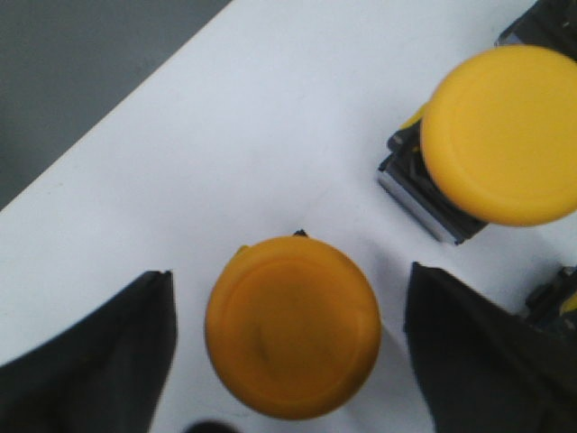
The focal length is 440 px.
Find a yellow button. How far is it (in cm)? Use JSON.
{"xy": [293, 326], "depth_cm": 9.3}
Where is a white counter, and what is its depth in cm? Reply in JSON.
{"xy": [271, 135], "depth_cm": 17.4}
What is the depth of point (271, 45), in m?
0.178
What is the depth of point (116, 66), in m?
1.017
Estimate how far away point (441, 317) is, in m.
0.101
